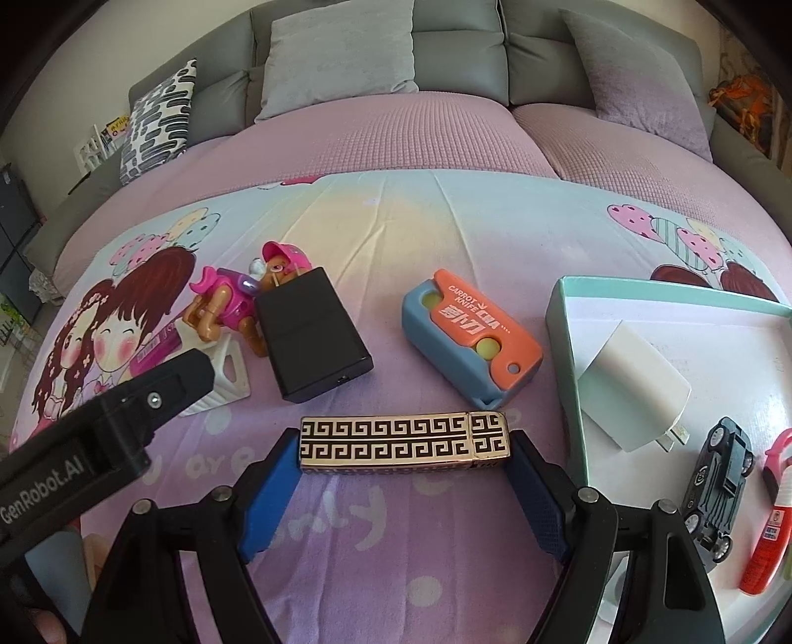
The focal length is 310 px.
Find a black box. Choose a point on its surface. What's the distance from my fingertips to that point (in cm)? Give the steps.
Where the fingertips would meet: pixel (404, 434), depth ≈ 12.9 cm
Black box: pixel (317, 349), depth ≈ 12.5 cm
Forward = object depth - fingertip depth = 12.5 - 12.9 = -0.4 cm
Right of the fingertips ≈ -3.6 cm
Down from the fingertips ≈ -3.7 cm
Straight-line distance = √(forward² + right² + down²) = √((-0.4)² + (-3.6)² + (-3.7)²) = 5.2 cm
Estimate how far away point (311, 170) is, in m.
0.320
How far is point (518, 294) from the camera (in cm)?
16.2
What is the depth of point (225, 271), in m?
0.133
